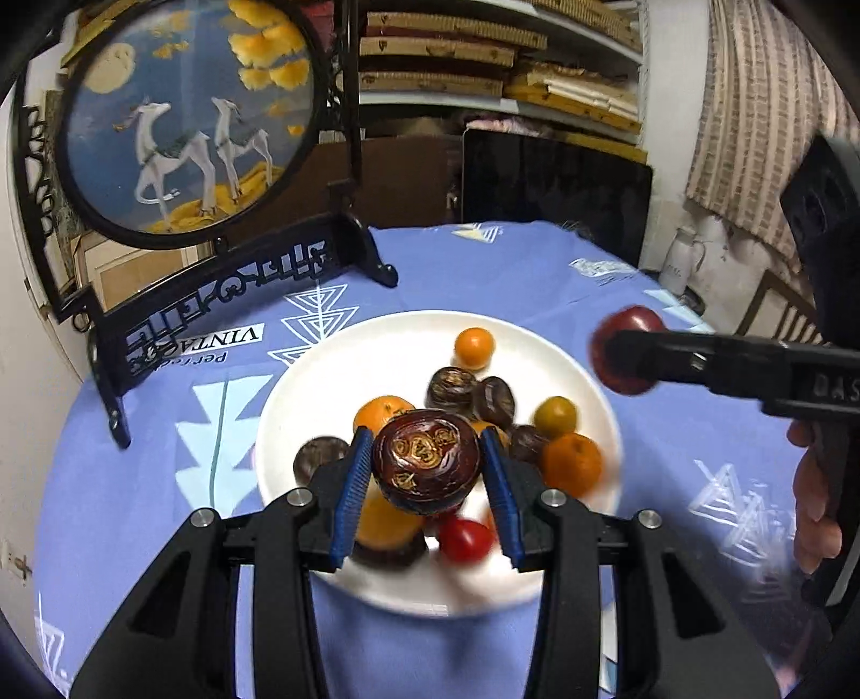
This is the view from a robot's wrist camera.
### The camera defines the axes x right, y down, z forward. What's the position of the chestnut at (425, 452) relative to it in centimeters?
0.0, 3.3, 10.9

